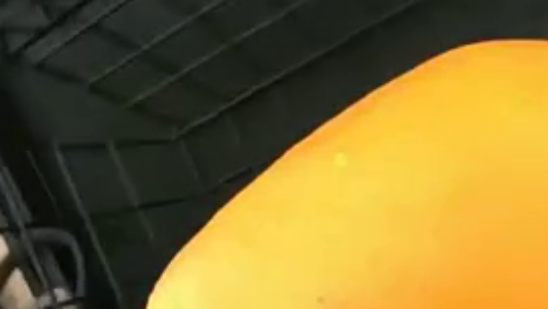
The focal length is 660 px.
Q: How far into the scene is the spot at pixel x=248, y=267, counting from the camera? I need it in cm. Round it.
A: about 7 centimeters
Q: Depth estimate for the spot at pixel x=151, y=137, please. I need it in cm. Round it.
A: about 30 centimeters
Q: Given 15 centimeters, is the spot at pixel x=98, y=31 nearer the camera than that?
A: no
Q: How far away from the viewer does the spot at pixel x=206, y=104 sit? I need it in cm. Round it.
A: about 30 centimeters
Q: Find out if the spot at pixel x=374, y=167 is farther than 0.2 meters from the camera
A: no
